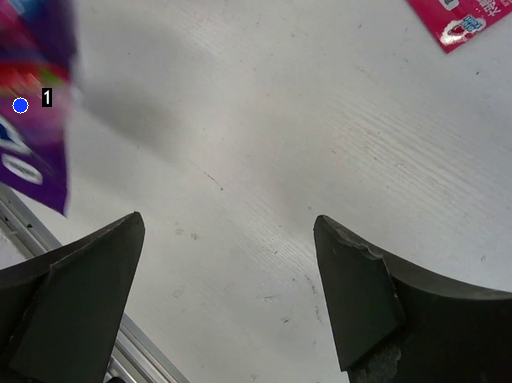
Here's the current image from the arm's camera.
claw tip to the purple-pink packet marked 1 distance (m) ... 0.116
